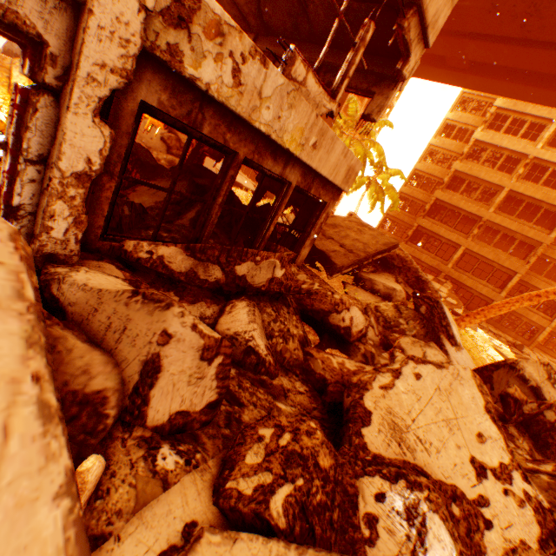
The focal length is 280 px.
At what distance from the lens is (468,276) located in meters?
26.7

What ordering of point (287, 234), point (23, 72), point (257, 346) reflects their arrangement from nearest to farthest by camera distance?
1. point (23, 72)
2. point (257, 346)
3. point (287, 234)

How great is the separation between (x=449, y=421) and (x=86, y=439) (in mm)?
3318

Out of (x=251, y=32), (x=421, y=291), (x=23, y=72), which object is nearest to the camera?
(x=23, y=72)

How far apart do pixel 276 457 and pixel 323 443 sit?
1.38ft

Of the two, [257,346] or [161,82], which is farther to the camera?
[257,346]

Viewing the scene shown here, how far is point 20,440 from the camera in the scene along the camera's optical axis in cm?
133

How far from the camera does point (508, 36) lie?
627 inches

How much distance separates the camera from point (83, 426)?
80.8 inches

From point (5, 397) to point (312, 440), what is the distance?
2062mm

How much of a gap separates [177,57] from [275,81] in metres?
1.30

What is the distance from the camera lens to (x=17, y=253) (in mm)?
1612

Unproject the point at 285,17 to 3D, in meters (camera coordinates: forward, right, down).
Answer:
(6.92, 0.18, -6.47)

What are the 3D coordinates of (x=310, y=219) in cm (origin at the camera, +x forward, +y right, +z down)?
(629, 74, -133)

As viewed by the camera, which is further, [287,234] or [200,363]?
[287,234]

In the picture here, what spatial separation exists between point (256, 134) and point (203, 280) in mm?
2119

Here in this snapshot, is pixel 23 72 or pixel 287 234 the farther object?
pixel 287 234

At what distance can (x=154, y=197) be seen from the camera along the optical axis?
6.12 metres

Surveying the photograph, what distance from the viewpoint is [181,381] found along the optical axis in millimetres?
2328

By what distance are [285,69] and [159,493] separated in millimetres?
4648

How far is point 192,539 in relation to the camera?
1.74 m

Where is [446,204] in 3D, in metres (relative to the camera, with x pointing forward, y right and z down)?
(27.81, 16.82, -7.34)

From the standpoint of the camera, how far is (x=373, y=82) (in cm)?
641
